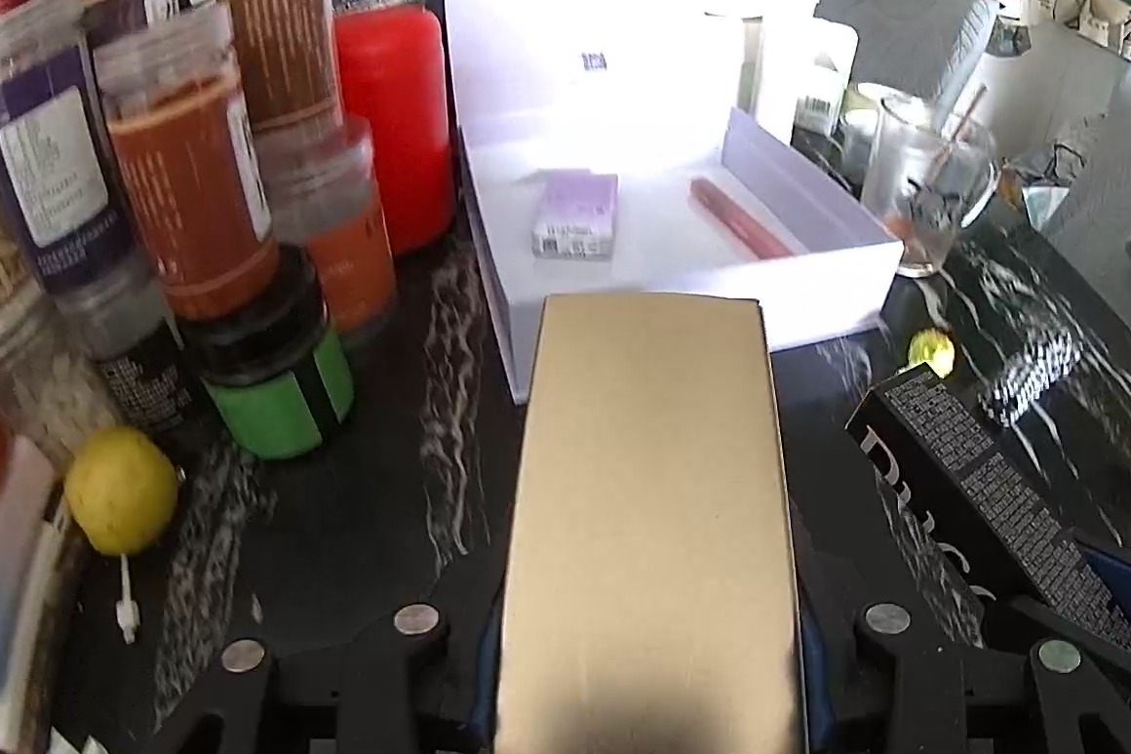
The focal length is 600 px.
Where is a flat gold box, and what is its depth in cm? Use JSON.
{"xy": [653, 548], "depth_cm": 8.8}
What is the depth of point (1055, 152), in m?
1.669
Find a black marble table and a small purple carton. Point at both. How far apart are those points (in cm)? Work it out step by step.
Black marble table: pixel (444, 451), depth ~ 26.2 cm
Small purple carton: pixel (577, 214), depth ~ 38.6 cm
Gap in the image plane ~ 14.4 cm
Depth gap = 38.6 - 26.2 = 12.4 cm
Total distance = sqrt(gap in the image plane**2 + depth gap**2) = sqrt(14.4**2 + 12.4**2) = 19.0 cm
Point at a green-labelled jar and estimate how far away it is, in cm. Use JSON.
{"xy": [283, 373], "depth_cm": 21.9}
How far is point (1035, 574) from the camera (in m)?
0.110
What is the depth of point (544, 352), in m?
0.111
